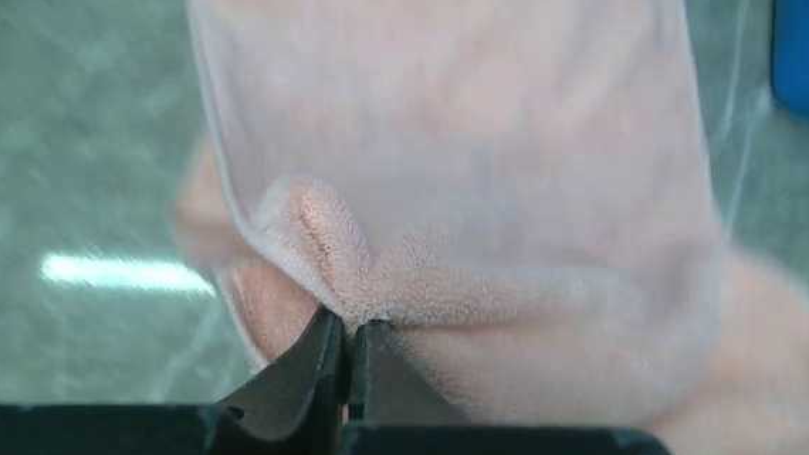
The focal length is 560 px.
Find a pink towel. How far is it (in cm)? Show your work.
Position in the image: (452, 152)
Opposite edges: (177, 233), (736, 249)
Size in pixels = sqrt((736 - 177)^2 + (249 - 233)^2) = 559 px
Real size ≈ 36.6 cm
Depth = focal length * real size / size in pixels = 560 * 36.6 / 559 = 36.7 cm
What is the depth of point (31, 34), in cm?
32.0
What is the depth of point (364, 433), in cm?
3.4
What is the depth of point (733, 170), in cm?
39.1
